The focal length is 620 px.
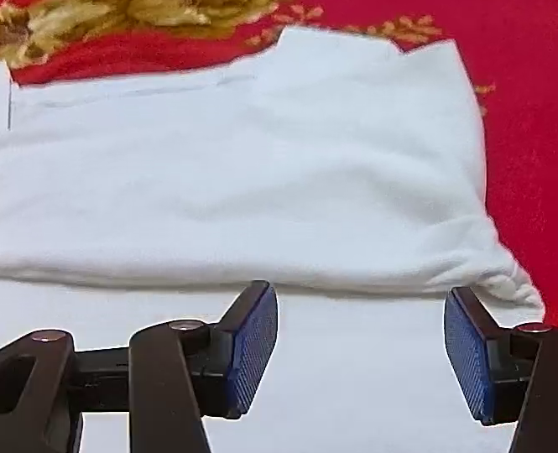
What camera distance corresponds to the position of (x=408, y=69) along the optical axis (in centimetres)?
37.0

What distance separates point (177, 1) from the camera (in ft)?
1.843

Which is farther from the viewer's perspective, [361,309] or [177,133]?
[177,133]

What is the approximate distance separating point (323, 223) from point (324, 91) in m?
0.110

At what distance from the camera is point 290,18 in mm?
501

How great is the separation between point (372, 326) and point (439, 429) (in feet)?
0.189

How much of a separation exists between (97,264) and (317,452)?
0.148 m

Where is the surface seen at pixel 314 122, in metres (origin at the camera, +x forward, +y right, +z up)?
(0.366, 0.020, 0.061)

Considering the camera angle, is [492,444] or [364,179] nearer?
[492,444]

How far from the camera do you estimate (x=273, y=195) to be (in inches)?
12.94

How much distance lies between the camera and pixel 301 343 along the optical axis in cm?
27.3

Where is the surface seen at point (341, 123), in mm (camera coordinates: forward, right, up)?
(359, 36, 59)

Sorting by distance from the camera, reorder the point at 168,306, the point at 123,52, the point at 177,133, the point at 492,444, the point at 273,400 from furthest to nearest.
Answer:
the point at 123,52
the point at 177,133
the point at 168,306
the point at 273,400
the point at 492,444

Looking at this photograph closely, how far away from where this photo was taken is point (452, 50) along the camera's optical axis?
0.359 m

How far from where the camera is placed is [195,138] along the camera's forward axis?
381 millimetres

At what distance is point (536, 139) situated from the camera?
0.350 m

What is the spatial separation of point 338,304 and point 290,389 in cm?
4.8

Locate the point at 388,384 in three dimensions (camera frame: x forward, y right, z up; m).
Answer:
(0.250, 0.043, -0.065)

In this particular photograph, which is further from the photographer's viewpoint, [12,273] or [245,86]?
[245,86]

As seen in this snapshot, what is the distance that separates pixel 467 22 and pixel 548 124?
14.3cm

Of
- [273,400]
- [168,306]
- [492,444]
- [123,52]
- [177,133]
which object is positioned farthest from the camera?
[123,52]

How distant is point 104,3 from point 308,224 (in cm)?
39.9

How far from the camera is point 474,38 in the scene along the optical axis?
443mm
